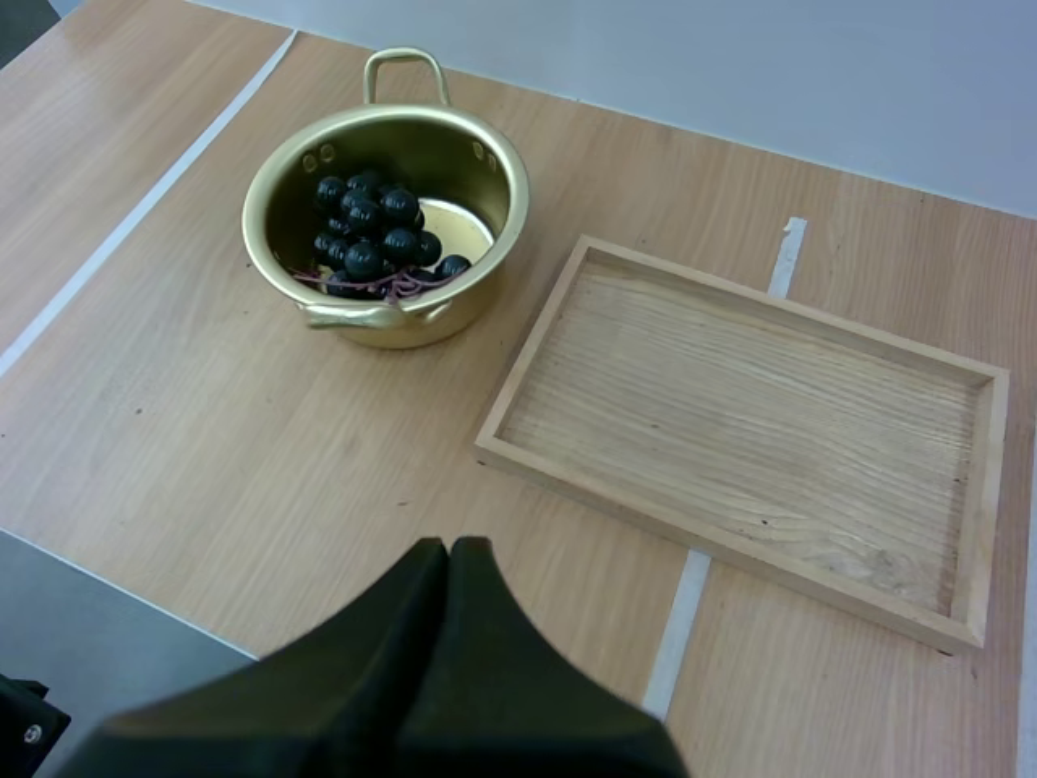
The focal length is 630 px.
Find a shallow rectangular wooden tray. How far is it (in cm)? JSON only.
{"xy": [746, 407], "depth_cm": 36.3}
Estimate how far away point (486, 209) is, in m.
0.423
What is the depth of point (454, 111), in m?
0.392
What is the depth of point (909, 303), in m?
0.402
